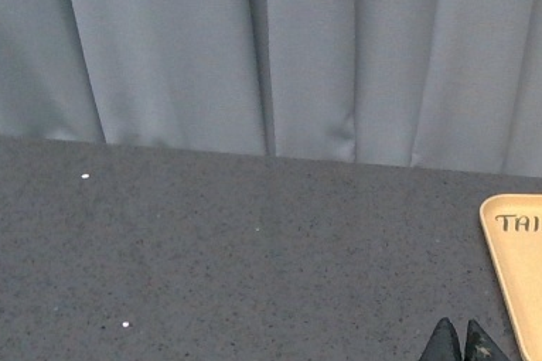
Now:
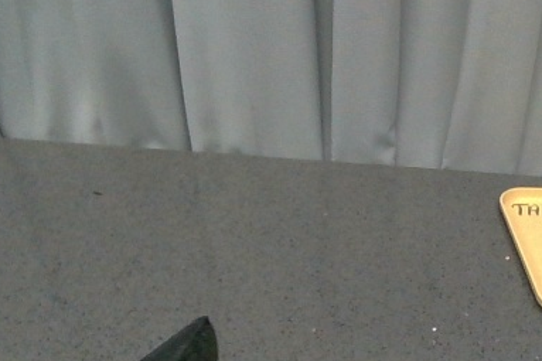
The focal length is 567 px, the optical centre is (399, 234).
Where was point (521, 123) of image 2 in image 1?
[508, 114]
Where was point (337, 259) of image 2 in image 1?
[263, 296]
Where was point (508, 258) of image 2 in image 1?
[487, 292]
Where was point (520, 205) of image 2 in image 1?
[505, 217]
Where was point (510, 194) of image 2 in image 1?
[493, 203]
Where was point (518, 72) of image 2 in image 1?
[505, 49]
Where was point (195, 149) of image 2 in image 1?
[109, 140]
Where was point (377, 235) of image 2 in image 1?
[320, 260]
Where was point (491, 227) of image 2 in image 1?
[468, 247]
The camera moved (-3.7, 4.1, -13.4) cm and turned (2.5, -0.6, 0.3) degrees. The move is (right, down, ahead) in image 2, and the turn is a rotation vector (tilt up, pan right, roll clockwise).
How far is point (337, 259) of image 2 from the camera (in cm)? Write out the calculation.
Same point in image 1: (263, 296)
Lens distortion: small
Corrected for the turn = (263, 296) rotated by (-2.5, 0.6, -0.3) degrees = (269, 322)
Parallax in x = 269 − 337 = -68 px
Pixels from centre = 269 − 399 = -130 px
Depth = (focal length × move right − pixels from centre × move ahead) / parallax = (567 × (-3.7) − (-130) × (-13.4)) / (-68) = (-2097.9 − 1742) / (-68) = -3839.9 / (-68) = 56.5 cm
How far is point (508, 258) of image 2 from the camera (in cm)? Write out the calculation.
Same point in image 1: (487, 292)
Lens distortion: small
Corrected for the turn = (487, 292) rotated by (-2.5, 0.6, -0.3) degrees = (494, 317)
Parallax in y = 317 − 258 = 59 px
Pixels from centre = 317 − 234 = 83 px
Depth = (focal length × move down − pixels from centre × move ahead) / parallax = (567 × 4.1 − 83 × (-13.4)) / 59 = (2324.7 − (-1112.2)) / 59 = 3436.9 / 59 = 58.3 cm
